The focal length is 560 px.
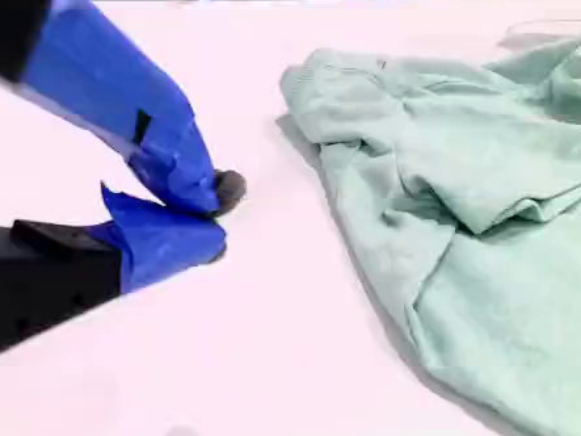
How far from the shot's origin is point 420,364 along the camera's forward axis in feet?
0.514

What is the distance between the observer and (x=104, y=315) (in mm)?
194

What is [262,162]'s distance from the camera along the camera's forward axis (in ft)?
1.004

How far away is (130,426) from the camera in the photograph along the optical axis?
148 mm

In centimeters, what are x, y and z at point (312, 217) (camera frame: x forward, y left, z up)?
(24.2, -1.0, 0.0)

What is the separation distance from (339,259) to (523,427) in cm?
9.3

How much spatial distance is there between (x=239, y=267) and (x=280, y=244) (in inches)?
0.83

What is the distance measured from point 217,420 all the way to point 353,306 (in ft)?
0.197

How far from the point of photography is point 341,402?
5.80 inches

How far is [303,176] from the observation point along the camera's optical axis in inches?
11.14

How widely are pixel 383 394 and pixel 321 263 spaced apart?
70mm

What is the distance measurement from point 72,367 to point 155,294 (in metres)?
0.040

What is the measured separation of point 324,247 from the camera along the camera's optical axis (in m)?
0.218

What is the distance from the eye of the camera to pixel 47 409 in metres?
0.157

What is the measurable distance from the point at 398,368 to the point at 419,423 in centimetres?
2.0

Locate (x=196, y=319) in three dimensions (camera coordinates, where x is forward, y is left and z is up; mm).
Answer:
(186, 31, -37)

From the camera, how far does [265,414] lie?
0.481 feet

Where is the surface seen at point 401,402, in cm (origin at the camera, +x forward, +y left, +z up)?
(14.5, -2.9, -5.2)
